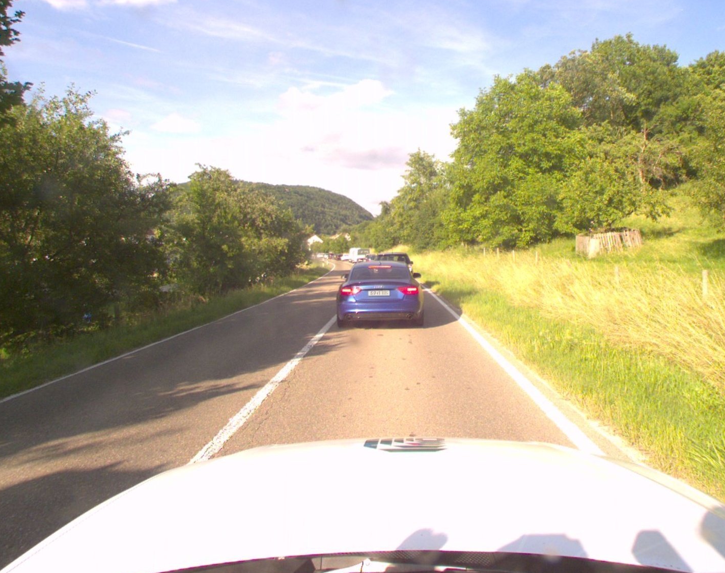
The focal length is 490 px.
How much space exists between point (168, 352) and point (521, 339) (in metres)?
5.69

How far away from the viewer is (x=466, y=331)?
31.4 ft

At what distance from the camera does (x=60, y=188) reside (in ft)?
39.2

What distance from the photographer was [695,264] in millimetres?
15161

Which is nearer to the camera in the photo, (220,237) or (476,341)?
(476,341)

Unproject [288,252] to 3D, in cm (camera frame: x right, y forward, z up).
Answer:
(-474, 3303, 227)

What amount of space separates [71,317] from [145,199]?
3546mm

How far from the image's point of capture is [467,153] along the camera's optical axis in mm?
32358

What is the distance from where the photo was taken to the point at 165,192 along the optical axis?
1384 cm

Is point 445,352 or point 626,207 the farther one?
point 626,207

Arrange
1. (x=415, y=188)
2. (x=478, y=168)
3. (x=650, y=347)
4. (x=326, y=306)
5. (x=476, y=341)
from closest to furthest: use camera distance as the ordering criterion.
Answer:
(x=650, y=347) < (x=476, y=341) < (x=326, y=306) < (x=478, y=168) < (x=415, y=188)

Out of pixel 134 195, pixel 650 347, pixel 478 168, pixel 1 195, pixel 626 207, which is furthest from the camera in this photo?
pixel 478 168

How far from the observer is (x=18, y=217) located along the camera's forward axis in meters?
10.7

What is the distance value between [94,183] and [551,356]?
8.79 metres

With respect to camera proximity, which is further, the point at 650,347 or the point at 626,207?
the point at 626,207

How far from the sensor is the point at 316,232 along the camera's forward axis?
39.9 m

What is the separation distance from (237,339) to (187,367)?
222 centimetres

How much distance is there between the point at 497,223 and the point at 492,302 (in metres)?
18.1

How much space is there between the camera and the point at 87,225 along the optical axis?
10.1m

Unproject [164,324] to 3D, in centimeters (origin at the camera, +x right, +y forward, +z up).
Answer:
(-414, 1090, -76)

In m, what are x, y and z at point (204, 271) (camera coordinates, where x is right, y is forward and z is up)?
(-6.16, 20.08, 0.63)

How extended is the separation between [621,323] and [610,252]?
1289cm

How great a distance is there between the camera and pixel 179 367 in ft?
23.1
